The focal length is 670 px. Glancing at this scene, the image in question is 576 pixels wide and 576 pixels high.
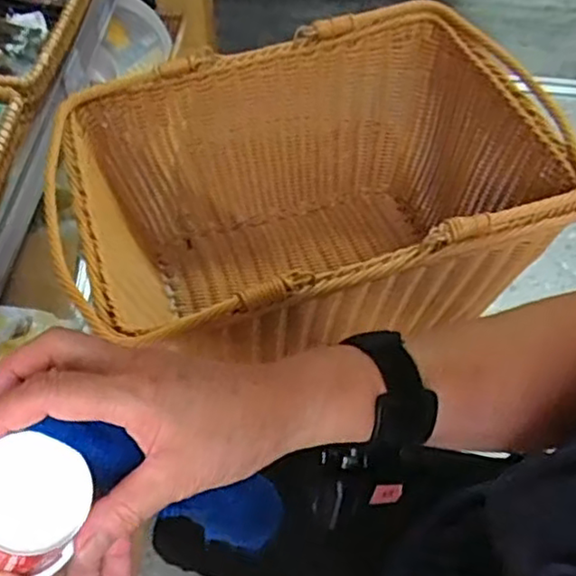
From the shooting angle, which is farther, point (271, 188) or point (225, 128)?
point (271, 188)

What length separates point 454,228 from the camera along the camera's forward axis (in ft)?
1.83

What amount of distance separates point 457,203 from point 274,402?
0.57 metres

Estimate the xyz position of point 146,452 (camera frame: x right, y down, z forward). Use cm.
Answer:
(-6.5, 7.5, 30.0)

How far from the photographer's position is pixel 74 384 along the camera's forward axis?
0.28 meters

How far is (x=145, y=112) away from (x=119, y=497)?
0.56 m

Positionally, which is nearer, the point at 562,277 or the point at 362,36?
the point at 362,36

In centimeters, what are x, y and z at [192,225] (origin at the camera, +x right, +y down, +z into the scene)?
(-13.0, -8.4, 89.8)

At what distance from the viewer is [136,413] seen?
0.945 feet

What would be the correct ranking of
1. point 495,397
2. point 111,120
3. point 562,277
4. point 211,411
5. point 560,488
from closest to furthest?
point 560,488, point 211,411, point 495,397, point 111,120, point 562,277

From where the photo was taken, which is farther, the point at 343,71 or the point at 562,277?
the point at 562,277

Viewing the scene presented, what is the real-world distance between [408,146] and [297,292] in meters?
0.45

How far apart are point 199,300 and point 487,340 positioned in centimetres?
50.9

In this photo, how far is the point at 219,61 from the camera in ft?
2.48

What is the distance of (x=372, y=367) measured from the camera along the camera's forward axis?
1.106ft

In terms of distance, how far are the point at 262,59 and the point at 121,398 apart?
577mm

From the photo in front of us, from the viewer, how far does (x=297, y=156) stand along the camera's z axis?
35.18 inches

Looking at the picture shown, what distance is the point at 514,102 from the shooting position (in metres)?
0.69

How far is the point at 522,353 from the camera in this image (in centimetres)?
36.7

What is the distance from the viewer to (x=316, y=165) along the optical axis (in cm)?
91.0

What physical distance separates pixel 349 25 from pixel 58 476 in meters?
0.64

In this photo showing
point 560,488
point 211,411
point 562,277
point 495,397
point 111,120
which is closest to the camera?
point 560,488

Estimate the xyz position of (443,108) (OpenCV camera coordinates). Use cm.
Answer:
(19.0, -22.0, 83.7)
